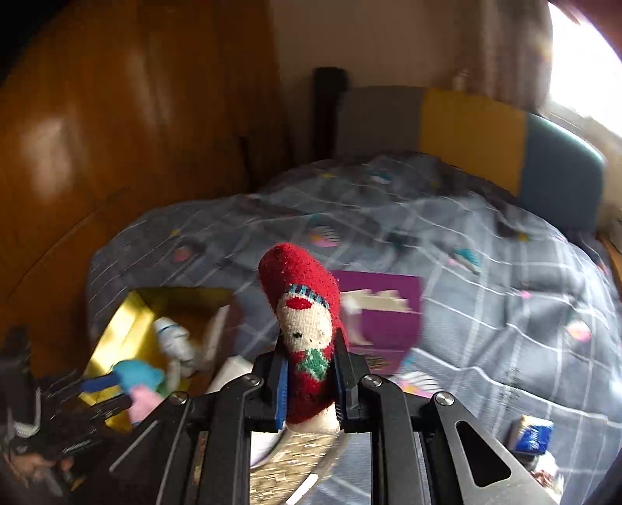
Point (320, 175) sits 70 cm from the camera.
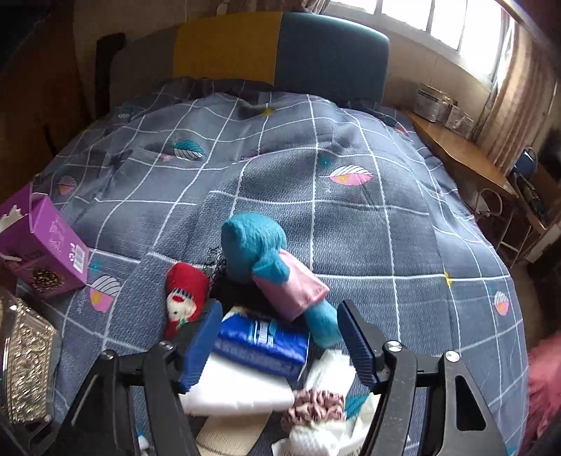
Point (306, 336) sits 17 cm from the camera.
